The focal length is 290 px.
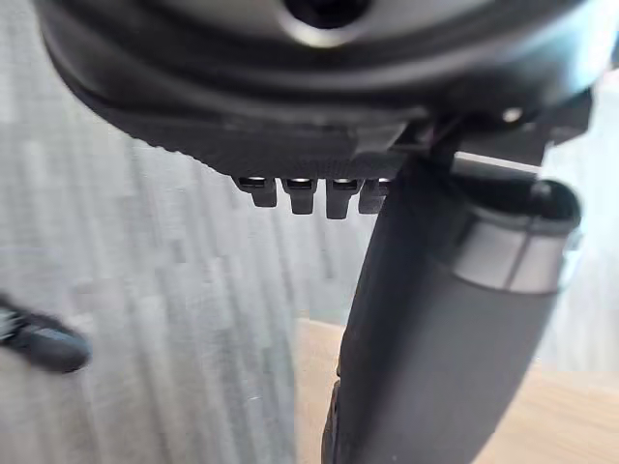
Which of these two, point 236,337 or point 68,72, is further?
point 236,337

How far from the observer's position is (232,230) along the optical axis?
61.4 cm

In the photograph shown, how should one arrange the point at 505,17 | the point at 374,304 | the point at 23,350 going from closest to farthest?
the point at 505,17
the point at 374,304
the point at 23,350

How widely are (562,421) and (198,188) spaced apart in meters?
0.623

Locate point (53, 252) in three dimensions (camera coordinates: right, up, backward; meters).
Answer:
(-0.439, -0.010, -0.471)

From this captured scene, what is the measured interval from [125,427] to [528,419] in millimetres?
610

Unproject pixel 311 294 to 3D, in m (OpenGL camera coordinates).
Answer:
(-0.024, -0.116, -0.704)

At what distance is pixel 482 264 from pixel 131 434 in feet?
2.222

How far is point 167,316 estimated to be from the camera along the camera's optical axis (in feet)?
1.796

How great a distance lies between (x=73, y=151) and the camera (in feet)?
1.593

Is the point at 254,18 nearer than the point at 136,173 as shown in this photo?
Yes

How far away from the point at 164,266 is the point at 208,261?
78 millimetres

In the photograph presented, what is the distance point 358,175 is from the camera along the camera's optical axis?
2.92 inches

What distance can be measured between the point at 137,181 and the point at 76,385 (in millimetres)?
362

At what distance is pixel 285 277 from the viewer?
26.43 inches

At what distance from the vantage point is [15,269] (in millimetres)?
446

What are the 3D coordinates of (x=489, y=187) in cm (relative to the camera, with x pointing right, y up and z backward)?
(2.7, 0.9, -4.6)

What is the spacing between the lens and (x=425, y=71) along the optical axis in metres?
0.041

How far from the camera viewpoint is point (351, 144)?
0.054 meters

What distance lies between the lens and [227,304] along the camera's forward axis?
0.603m

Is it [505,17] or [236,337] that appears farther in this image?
[236,337]

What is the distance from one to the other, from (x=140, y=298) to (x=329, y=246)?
1.370 feet

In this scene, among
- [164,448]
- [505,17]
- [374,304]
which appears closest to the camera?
[505,17]
